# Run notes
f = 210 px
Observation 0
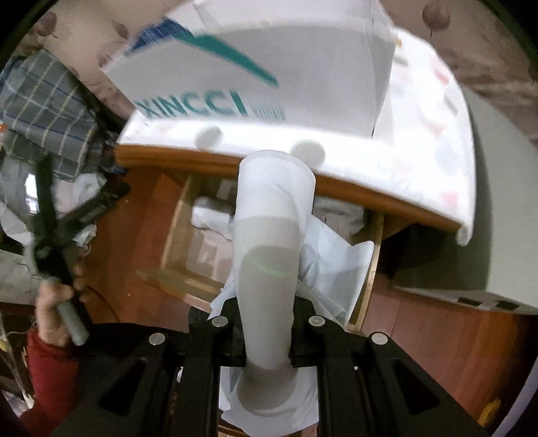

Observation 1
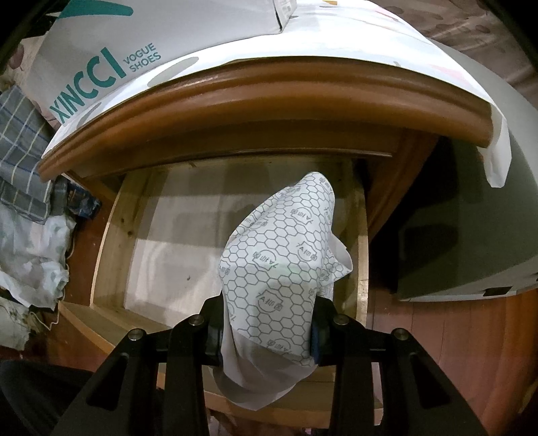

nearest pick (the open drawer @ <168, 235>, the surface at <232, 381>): the surface at <232, 381>
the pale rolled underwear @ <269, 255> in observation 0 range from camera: 9.0 centimetres
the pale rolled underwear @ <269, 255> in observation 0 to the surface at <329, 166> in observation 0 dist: 11.0 centimetres
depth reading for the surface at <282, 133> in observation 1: 12.5 centimetres
